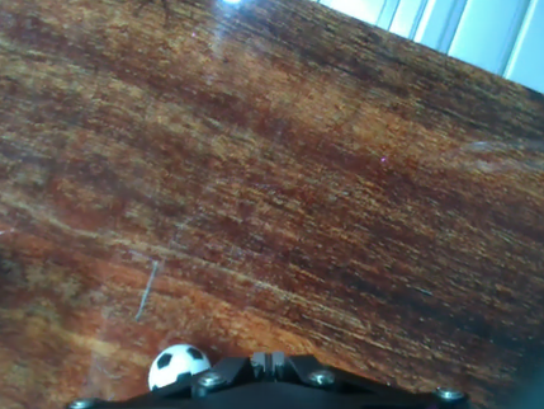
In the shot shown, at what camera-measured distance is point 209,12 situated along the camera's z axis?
13.47 inches

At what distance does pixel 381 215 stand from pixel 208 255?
10.8cm

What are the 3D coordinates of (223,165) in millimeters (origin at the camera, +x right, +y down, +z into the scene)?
(-29, -23, 345)

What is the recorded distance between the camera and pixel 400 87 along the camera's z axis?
35.1cm

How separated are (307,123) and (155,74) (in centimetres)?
9.5

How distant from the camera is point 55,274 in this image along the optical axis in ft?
1.116

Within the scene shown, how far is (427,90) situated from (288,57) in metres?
0.088

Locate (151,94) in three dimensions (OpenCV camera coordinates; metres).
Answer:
(-0.072, -0.065, 0.341)

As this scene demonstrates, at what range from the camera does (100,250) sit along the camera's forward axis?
0.341 metres

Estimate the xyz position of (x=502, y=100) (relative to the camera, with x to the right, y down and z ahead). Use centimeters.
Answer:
(14.3, -6.4, 35.5)

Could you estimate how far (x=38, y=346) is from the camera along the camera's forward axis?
0.340 meters

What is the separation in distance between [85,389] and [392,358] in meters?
0.186

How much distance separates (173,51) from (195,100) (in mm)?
32

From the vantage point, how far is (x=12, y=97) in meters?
0.336

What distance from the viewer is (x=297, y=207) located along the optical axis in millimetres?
348

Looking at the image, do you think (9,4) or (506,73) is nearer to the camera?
(9,4)

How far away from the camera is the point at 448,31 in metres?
0.355

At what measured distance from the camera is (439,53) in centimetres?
35.3

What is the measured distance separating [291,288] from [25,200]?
6.50 inches
